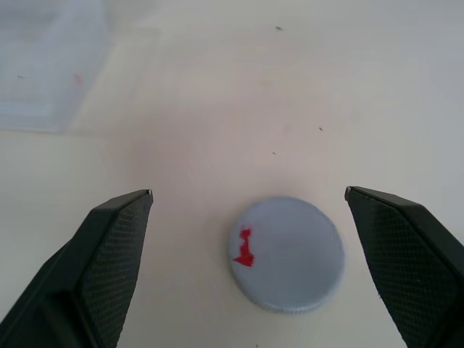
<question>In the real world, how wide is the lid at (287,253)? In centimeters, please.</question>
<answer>Approx. 5.0cm.</answer>
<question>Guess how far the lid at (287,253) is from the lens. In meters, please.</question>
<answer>Approx. 0.123m.</answer>
